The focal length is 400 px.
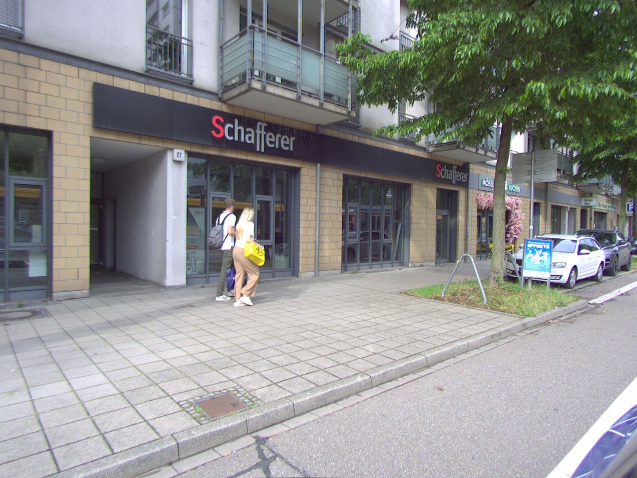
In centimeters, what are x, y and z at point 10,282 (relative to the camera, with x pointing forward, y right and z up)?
(826, -664, -89)

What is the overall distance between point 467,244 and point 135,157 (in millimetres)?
13478

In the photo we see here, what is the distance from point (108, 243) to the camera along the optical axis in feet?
39.9

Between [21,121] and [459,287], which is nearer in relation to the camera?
[21,121]

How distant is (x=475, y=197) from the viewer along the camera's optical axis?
17.7 meters

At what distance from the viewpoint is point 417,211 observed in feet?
48.3

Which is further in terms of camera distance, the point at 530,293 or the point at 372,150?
the point at 372,150

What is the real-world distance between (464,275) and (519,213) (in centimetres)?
1062

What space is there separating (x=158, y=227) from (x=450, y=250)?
12.5m

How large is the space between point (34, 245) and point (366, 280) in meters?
7.48

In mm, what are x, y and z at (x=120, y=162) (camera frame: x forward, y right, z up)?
(10395, -5321, 1985)

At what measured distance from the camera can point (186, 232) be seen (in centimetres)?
872

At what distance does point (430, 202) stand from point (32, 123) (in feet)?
41.5

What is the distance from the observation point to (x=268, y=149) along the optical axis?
9930mm

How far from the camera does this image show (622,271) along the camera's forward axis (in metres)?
15.9

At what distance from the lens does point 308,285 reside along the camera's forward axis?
9.56 m

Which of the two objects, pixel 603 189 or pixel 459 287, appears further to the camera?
pixel 603 189

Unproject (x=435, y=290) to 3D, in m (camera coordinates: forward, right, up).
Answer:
(9.08, 2.65, -1.12)

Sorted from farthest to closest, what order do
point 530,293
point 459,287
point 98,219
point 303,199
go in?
point 98,219, point 303,199, point 459,287, point 530,293

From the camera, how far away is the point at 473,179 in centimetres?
1741

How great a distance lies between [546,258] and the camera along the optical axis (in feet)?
31.6

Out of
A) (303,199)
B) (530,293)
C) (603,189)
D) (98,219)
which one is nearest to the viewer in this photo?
(530,293)

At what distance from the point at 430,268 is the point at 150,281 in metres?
9.30
